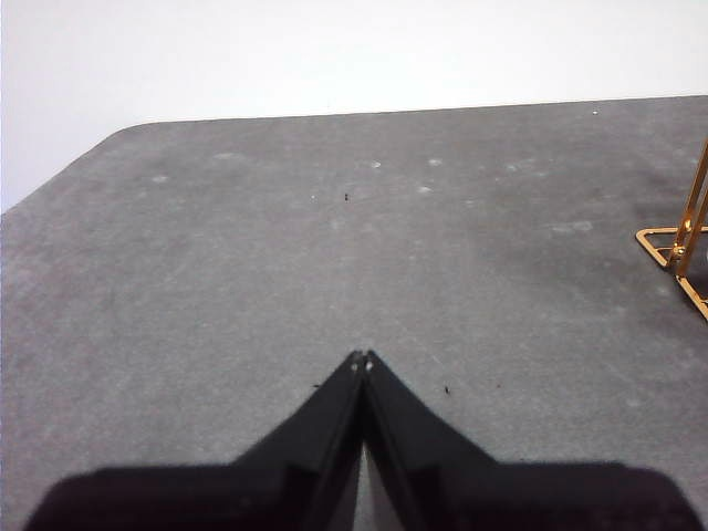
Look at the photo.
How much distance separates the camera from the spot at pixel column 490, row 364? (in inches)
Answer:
roughly 11.5 in
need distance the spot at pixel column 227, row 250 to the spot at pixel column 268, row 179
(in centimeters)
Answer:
roughly 14.3 cm
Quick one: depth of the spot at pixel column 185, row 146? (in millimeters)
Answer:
roughly 647 mm
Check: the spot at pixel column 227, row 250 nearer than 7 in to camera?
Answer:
no
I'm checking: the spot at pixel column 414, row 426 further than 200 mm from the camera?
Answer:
no
